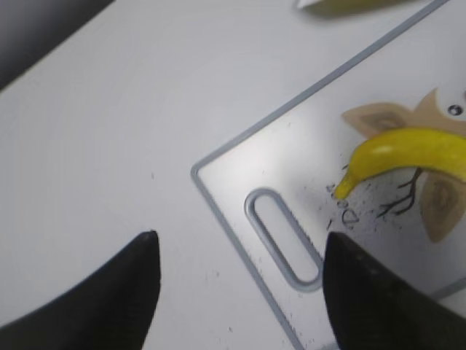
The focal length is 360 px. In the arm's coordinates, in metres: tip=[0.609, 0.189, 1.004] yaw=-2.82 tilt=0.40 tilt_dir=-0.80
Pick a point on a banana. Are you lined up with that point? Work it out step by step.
Banana: pixel (405, 147)
Where the gripper would land: (280, 198)
Error right in the picture: about 0.103 m
Error up in the picture: about 0.048 m
Picture right, in the arm's axes = (cos(yaw), sin(yaw)) = (cos(-2.82), sin(-2.82)) = (-0.949, -0.316)
Picture up, in the arm's axes = (-sin(yaw), cos(yaw)) = (0.316, -0.949)
Move = error right * picture right + error up * picture up = 0.103 * (-0.949, -0.316) + 0.048 * (0.316, -0.949) = (-0.083, -0.078) m
New position = tip + move = (0.609, 0.189) + (-0.083, -0.078) = (0.526, 0.111) m
Length of the move = sqrt((-0.083)^2 + (-0.078)^2) = 0.114 m
Lined up (within 0.02 m)? 0.114 >= 0.02, so no
